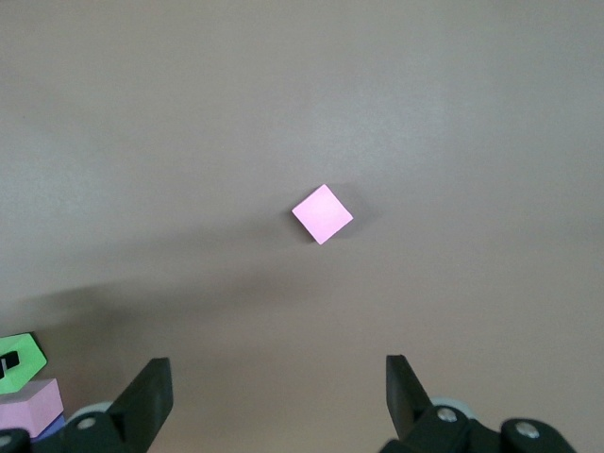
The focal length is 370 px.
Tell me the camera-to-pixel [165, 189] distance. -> 0.561 metres
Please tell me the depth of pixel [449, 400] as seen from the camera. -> 0.588 metres
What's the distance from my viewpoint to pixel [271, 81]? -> 0.539 metres
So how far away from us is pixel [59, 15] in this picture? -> 0.528 metres
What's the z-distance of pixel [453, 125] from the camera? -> 0.545 metres
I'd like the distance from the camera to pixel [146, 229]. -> 0.570 metres
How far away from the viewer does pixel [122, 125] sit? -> 0.548 metres
